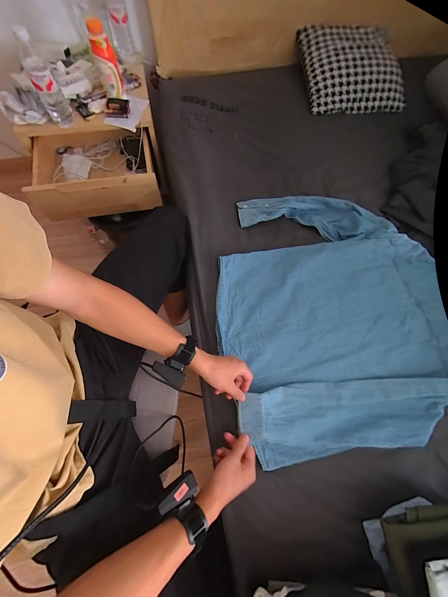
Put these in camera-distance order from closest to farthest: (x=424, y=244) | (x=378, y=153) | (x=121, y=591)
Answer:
(x=121, y=591) → (x=424, y=244) → (x=378, y=153)

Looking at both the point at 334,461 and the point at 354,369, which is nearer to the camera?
the point at 334,461

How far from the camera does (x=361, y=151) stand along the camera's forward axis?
826mm

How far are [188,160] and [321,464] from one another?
3.368 feet

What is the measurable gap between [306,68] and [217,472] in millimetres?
1276

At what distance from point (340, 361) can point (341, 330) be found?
0.268ft

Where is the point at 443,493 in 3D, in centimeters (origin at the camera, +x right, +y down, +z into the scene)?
(48.5, 43.1, 52.6)

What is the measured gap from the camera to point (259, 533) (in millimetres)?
484

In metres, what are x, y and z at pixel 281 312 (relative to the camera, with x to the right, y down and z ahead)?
(0.157, 0.039, 0.649)

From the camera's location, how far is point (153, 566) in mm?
330

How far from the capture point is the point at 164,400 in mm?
575

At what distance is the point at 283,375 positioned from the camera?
0.596 meters

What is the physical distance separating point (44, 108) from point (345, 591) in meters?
1.406

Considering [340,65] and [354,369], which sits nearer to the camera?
[354,369]

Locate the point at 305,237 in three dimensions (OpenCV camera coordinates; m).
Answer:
(0.249, -0.185, 0.724)

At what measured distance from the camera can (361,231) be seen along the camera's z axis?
2.283 ft

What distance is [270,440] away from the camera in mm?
518

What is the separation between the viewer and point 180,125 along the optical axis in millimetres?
863

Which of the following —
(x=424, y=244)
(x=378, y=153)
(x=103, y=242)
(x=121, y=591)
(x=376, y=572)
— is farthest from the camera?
(x=103, y=242)

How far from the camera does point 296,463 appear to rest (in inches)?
20.50

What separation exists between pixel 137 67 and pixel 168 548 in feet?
4.768

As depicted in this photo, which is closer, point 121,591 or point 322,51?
point 121,591

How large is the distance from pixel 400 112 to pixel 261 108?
53.6 centimetres
